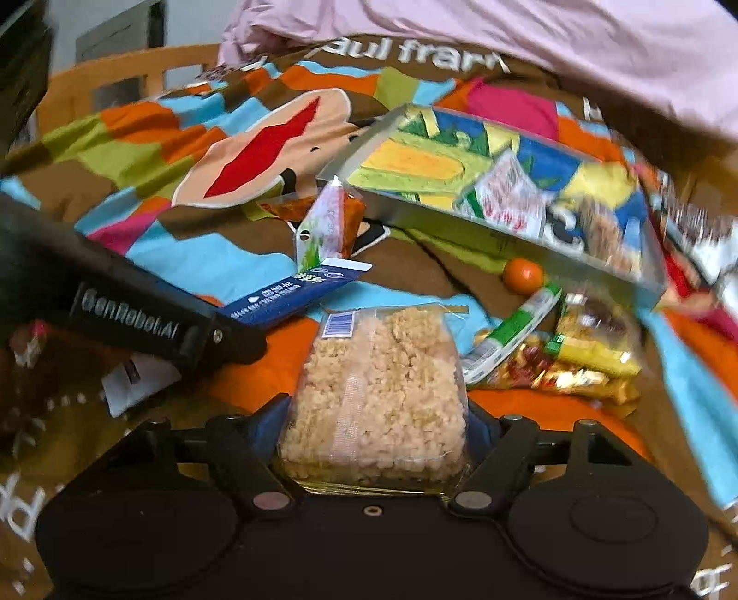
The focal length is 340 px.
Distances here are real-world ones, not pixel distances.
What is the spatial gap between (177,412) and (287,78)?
1.679 feet

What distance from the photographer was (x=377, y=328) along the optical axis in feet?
0.52

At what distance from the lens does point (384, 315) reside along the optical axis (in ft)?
0.54

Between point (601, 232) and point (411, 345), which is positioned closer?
point (411, 345)

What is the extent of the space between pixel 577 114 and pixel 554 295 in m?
0.43

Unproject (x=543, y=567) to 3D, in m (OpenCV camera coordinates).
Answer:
(0.025, 0.037, 0.037)

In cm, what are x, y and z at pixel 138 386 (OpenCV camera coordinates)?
(-11.3, 3.3, 13.7)

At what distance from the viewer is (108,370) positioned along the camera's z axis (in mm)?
137

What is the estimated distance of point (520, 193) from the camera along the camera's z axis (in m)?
0.34

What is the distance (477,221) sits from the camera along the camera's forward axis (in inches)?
10.55

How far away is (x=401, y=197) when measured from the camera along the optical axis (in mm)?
286

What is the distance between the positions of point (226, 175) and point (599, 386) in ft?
1.27

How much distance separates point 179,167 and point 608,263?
0.43 meters

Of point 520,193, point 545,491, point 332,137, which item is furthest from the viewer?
point 332,137

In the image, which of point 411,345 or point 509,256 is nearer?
point 411,345

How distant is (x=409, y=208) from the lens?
28.9cm

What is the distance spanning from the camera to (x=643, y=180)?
0.37 metres
